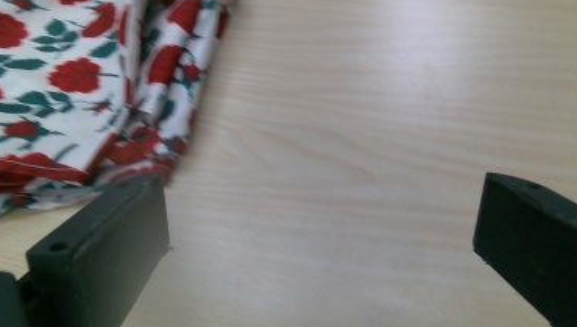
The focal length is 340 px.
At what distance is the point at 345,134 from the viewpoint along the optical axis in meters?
0.190

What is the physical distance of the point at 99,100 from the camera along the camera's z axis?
8.18 inches

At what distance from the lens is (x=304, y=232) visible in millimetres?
158

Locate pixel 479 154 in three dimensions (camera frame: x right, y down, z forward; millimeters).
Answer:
(102, -5, 179)

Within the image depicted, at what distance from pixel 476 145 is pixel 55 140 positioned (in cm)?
23.2

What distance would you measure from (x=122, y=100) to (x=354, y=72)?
0.474ft

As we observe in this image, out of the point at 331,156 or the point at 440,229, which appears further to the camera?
the point at 331,156

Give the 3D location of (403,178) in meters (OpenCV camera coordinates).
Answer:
(0.059, 0.008, 0.173)

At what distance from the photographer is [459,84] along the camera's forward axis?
21.0 centimetres

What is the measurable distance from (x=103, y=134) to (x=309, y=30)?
0.156 metres

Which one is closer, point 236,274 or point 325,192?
point 236,274

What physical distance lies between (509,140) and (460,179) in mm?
41

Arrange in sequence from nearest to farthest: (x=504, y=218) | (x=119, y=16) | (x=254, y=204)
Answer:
1. (x=504, y=218)
2. (x=254, y=204)
3. (x=119, y=16)

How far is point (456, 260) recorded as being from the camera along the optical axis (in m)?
0.148

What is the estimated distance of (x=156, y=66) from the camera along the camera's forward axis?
8.26 inches

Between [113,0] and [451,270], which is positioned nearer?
[451,270]

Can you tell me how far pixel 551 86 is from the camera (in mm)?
206

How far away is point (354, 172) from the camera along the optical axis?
0.176 m

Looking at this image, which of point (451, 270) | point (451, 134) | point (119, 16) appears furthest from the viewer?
point (119, 16)

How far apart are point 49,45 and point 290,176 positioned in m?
0.202

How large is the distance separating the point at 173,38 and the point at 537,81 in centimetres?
23.2

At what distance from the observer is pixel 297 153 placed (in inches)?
7.27

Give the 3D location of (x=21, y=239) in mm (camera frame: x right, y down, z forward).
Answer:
(-129, 36, 162)
